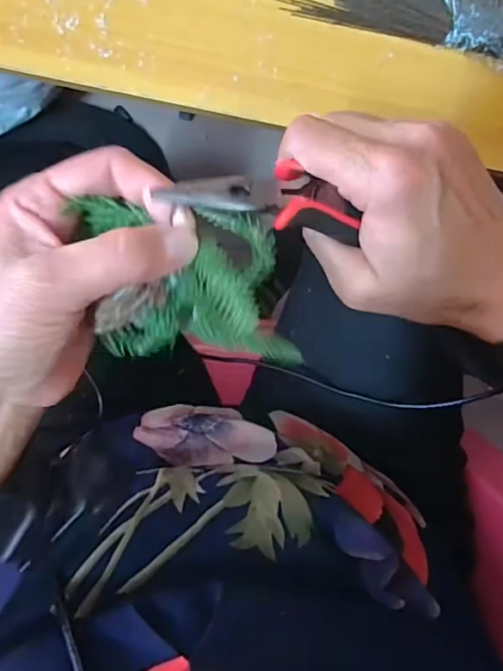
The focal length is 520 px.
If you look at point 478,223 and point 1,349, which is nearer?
point 1,349

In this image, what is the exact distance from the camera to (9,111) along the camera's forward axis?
0.670m

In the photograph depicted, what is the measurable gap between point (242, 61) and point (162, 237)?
18.1 centimetres

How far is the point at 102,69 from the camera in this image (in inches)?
11.88

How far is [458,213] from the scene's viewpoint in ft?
0.659

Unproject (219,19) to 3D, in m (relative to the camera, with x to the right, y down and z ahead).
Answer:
(-0.020, -0.197, 0.300)

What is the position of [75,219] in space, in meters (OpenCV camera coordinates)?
(-0.072, -0.047, 0.205)

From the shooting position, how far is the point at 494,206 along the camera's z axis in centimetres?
21.5

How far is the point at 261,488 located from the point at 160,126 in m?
0.646

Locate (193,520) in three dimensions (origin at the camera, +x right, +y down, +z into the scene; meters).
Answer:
(-0.031, 0.098, 0.292)

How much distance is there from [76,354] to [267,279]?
0.085 metres

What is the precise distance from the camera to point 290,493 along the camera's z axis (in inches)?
11.74

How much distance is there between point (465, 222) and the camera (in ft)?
0.664

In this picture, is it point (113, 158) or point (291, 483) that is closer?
point (113, 158)

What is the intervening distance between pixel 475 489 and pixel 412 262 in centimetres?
27.8

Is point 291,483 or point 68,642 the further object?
point 291,483

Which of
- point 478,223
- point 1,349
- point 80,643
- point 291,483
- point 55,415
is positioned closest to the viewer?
point 1,349

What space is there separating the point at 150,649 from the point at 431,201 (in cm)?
21.8

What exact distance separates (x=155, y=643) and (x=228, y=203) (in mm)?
189

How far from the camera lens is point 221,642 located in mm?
233

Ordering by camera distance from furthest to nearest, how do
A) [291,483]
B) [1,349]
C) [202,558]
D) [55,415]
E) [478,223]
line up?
[55,415], [291,483], [202,558], [478,223], [1,349]

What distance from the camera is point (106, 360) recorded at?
44.8cm

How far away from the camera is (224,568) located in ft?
0.878
